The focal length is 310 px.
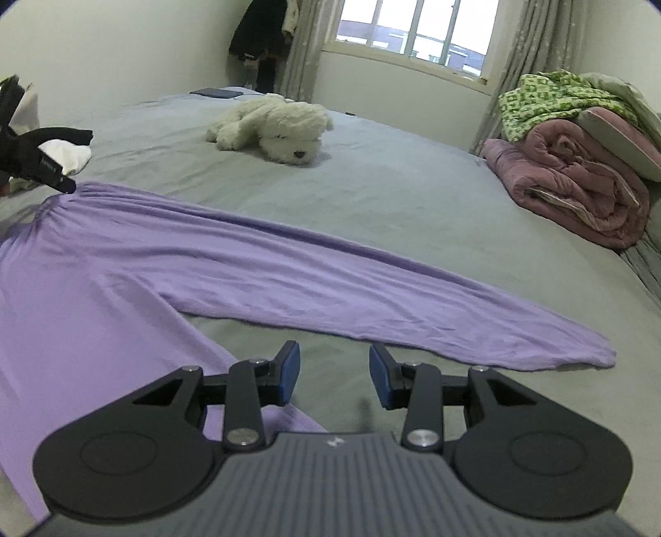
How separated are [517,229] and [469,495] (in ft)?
1.997

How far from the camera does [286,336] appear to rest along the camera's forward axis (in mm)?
205

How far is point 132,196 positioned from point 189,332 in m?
0.243

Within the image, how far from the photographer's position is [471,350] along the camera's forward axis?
22.9cm

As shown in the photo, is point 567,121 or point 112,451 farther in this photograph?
point 567,121

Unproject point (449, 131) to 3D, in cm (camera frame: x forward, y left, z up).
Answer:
(207.3, -90.6, 111.2)

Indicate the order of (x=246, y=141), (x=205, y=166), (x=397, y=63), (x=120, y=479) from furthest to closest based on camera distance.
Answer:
1. (x=397, y=63)
2. (x=246, y=141)
3. (x=205, y=166)
4. (x=120, y=479)

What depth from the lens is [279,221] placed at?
33.5 cm

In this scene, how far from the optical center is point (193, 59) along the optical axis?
1676 millimetres

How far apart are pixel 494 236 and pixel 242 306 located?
41.7cm

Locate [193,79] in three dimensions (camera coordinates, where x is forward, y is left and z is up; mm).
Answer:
(1798, 1052, 1473)

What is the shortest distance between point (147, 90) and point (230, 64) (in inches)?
34.38

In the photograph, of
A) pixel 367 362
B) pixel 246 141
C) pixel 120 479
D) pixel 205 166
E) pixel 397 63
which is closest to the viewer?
pixel 120 479

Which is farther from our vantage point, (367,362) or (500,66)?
(500,66)

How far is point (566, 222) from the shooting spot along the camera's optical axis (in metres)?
0.665

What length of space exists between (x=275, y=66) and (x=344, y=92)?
2.113 feet

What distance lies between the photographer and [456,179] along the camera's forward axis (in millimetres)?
718

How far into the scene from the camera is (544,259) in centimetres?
43.6

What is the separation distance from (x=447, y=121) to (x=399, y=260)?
224.0 cm

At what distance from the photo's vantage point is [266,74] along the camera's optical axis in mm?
2184

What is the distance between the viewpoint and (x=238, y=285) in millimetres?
234

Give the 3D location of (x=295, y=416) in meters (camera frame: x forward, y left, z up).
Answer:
(0.155, 0.020, -0.077)

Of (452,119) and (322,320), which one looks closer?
(322,320)
